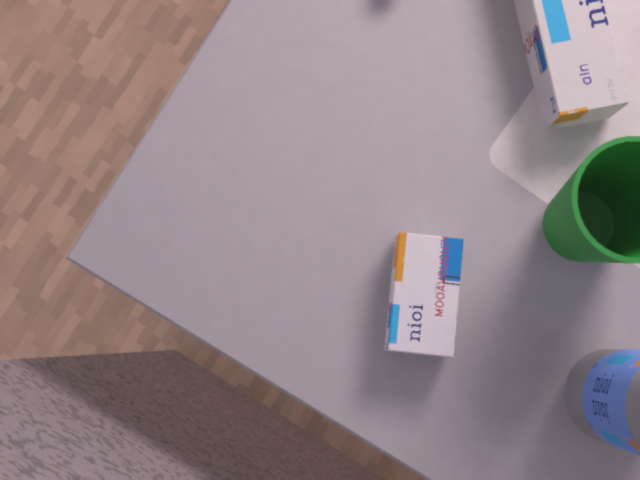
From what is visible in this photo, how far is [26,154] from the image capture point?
1367 millimetres

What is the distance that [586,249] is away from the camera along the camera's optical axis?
1.627 ft

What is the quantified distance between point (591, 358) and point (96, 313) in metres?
0.94

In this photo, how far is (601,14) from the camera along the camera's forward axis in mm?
557

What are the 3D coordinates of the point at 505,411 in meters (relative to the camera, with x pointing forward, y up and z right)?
(0.567, -0.111, 0.120)

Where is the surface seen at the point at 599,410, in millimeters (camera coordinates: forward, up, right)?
(497, -96, 158)

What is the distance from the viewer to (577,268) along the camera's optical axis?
578mm

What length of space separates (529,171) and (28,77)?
40.03 inches

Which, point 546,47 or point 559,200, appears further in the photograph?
point 546,47

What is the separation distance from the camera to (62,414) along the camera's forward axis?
0.56 meters

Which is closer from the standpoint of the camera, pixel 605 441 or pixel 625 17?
pixel 605 441

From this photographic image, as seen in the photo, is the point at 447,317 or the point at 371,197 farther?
the point at 371,197

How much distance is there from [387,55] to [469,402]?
23.7 centimetres

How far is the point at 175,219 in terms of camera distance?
1.910 feet

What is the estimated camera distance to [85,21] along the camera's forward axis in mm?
1391

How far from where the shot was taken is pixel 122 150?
1367mm

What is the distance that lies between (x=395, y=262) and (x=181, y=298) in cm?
14.2

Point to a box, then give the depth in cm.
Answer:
(424, 294), 54.4 cm
